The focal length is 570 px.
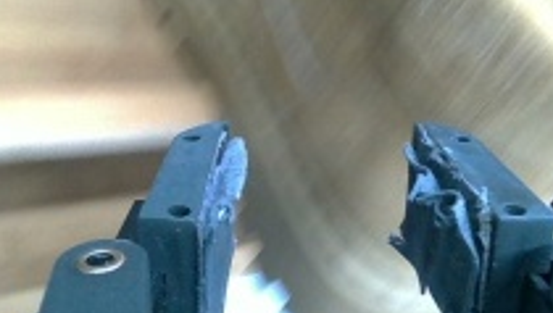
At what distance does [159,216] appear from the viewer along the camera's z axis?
7.4cm

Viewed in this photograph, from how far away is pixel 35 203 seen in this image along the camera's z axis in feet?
1.226

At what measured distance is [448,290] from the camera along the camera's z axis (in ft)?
0.281

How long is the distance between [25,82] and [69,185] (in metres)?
0.203

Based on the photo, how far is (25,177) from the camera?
0.381 meters

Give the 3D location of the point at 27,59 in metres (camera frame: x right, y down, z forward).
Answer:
(-0.092, -0.036, 0.209)

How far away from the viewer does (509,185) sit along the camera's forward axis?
82mm

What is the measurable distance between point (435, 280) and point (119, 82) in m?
0.163

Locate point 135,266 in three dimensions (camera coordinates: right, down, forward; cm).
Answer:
(-1.7, 1.3, 6.9)

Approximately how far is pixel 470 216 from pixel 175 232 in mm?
41

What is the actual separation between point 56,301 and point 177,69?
185mm

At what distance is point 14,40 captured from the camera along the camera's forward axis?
21.2cm

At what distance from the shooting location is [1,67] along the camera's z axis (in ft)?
0.661

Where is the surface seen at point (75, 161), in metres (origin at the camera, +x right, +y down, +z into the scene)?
(-0.143, 0.004, 0.405)

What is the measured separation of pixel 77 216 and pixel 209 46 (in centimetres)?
18.9

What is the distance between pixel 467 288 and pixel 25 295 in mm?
317

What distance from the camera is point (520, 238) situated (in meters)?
0.074

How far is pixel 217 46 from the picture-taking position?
0.809 feet
